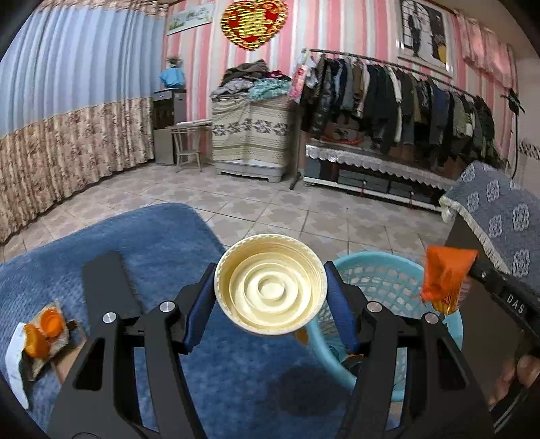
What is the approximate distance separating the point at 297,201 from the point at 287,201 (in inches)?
3.33

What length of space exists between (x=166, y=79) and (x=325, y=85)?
1.978 m

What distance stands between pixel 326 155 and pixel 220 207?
1059 mm

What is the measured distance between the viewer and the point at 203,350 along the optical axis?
0.558ft

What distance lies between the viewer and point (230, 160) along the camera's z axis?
202.4cm

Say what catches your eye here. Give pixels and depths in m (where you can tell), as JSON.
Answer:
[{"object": "blue blanket", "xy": [142, 257], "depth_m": 0.272}, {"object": "cream ribbed lid", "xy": [271, 285], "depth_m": 0.108}, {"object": "torn packet", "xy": [44, 331]}]

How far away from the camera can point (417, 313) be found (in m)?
0.272

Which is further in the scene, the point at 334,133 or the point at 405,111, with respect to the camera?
the point at 334,133

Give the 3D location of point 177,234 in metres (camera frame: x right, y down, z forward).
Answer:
(-0.157, 0.034, 0.329)

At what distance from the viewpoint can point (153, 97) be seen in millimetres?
2135

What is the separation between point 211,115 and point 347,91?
5.618 ft

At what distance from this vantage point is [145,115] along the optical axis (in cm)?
221.8

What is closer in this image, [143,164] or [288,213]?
[288,213]

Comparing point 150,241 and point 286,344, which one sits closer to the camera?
point 286,344

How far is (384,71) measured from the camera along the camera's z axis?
125.9 cm

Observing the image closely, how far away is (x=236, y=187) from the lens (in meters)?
1.872

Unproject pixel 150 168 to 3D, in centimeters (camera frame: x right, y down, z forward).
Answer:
(-156.9, -60.6, 237.1)

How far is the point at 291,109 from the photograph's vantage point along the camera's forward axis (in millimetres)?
1733
